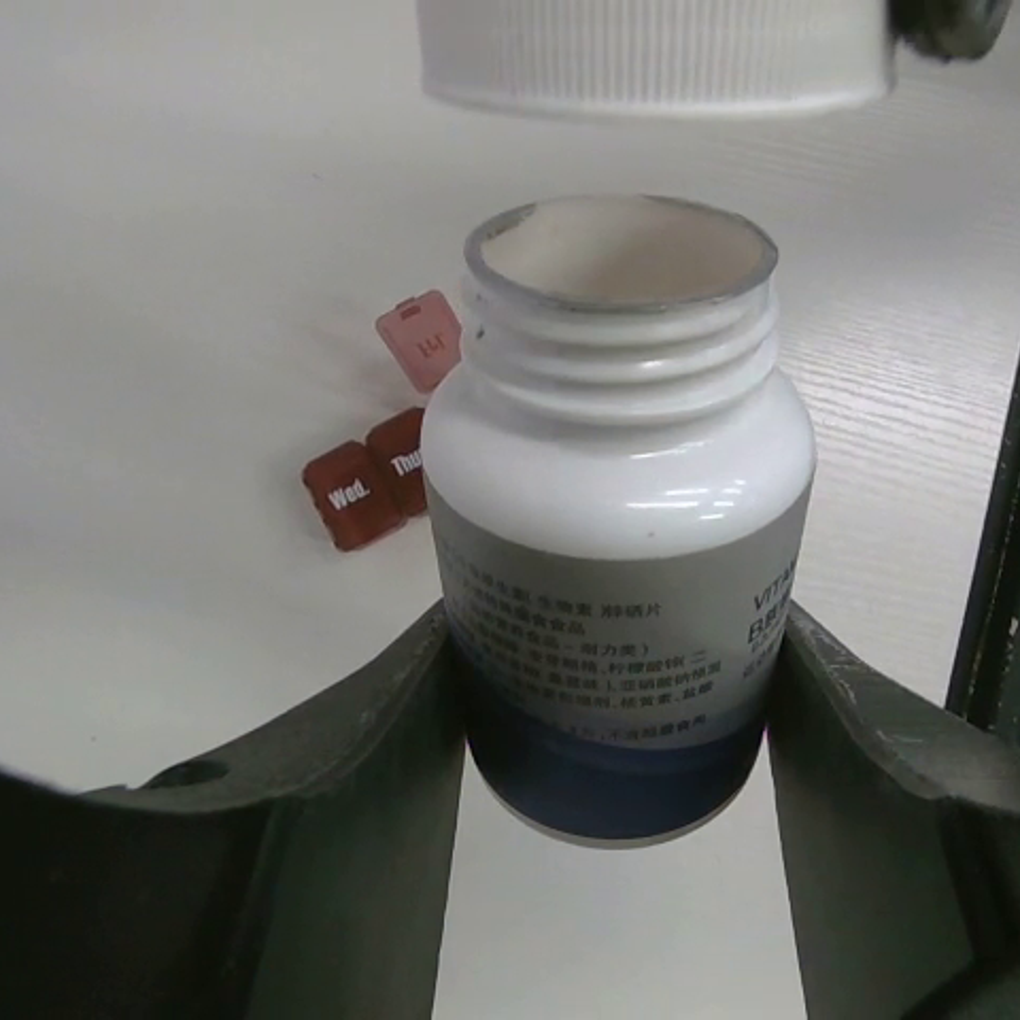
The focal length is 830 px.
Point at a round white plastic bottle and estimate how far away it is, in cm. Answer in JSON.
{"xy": [617, 481], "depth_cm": 8.9}
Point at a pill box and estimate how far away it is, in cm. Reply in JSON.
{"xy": [375, 470], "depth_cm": 32.8}
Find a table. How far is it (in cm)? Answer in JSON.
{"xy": [160, 232], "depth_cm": 35.6}
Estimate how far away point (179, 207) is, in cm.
35.7
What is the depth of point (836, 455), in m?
0.351
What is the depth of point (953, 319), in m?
0.355
